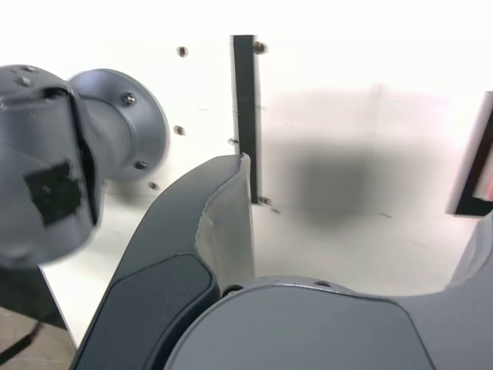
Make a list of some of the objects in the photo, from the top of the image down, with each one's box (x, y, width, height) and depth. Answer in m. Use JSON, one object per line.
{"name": "black rectangular strip", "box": [233, 35, 28, 169], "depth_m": 0.239}
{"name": "black rectangular strip", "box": [455, 110, 38, 107], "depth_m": 0.259}

